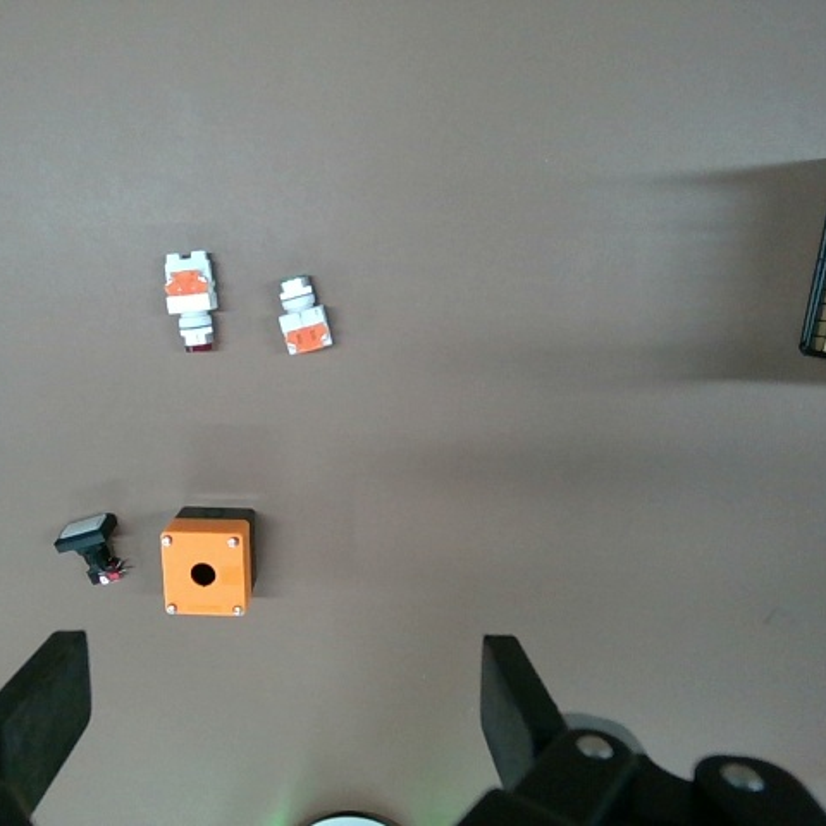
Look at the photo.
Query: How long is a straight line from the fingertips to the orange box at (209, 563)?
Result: I estimate 422 mm.
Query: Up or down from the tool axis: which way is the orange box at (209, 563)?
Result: Move the gripper down.
